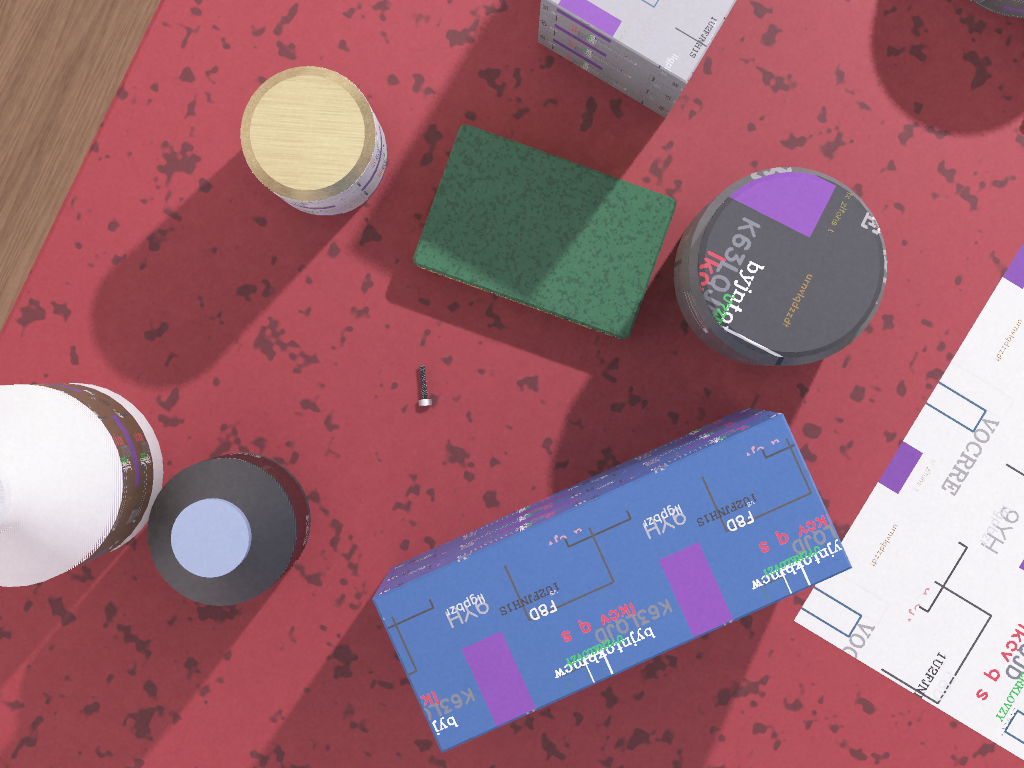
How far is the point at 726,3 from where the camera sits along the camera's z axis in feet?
4.174

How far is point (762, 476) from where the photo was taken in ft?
4.091

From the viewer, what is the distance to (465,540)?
4.541ft

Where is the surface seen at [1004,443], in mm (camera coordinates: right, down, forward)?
(212, 26, 1448)

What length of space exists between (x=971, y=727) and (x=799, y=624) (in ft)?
0.284

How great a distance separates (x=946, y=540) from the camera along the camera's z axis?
4.750ft

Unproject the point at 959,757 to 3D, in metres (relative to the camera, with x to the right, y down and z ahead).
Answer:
(0.193, 0.161, 1.448)

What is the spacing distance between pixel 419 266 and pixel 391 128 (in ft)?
0.213

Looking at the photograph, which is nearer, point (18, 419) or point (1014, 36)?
point (18, 419)

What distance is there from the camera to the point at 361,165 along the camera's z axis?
1.316 meters

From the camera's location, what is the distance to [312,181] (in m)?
1.313

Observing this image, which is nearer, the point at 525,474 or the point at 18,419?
the point at 18,419

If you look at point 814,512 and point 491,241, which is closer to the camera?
point 814,512

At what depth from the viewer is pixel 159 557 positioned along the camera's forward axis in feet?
4.366

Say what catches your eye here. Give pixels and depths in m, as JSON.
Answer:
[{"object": "sponge", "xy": [544, 232], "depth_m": 1.418}, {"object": "bottle", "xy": [228, 528], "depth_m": 1.290}]

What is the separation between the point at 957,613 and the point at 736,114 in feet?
0.772

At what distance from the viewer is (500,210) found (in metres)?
1.418

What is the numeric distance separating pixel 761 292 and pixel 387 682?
267mm
